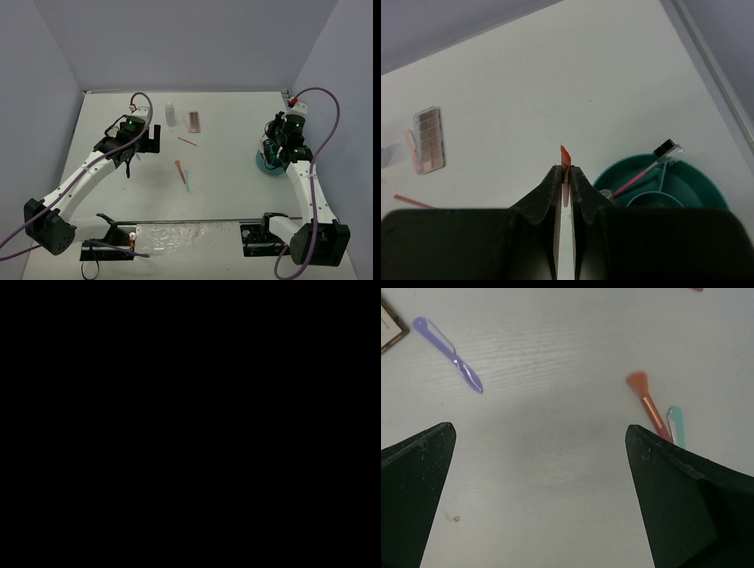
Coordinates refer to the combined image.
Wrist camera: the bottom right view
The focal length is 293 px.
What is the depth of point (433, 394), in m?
0.319
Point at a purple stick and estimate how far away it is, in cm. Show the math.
Position in the image: (448, 354)
Opposite edges: (416, 318), (482, 387)
Apparent size = √((482 − 416)² + (387 − 318)²) = 95 px
Real size ≈ 10.2 cm
Depth = focal length × real size ÷ apparent size = 293 × 10.2 ÷ 95 = 31.5 cm
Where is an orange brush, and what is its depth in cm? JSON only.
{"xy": [647, 402], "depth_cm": 32.7}
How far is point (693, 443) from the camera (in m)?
0.337
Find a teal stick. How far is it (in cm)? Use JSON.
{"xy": [676, 425], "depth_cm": 33.4}
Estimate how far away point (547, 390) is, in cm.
32.5
